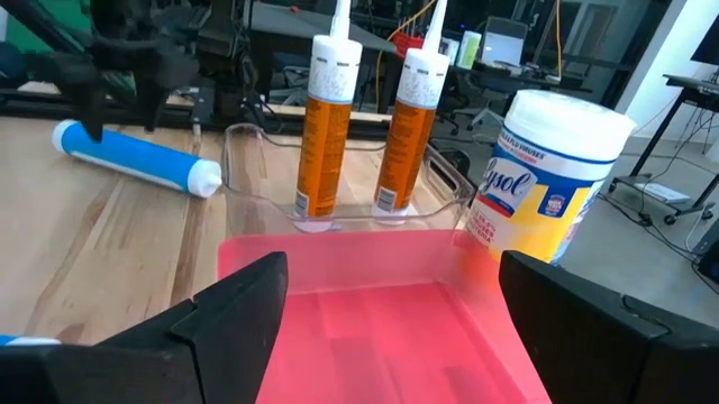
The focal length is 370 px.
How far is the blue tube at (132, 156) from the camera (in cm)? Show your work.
Physical size ≈ 22.6 cm
Opposite edges: (53, 132), (221, 183)
Apparent size = √((221 − 53)² + (183 − 132)²) = 176 px
Depth = focal length × physical size ÷ apparent size = 370 × 22.6 ÷ 176 = 47.5 cm
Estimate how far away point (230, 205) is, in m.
0.449
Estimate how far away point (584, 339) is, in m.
0.073
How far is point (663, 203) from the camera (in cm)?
280.6
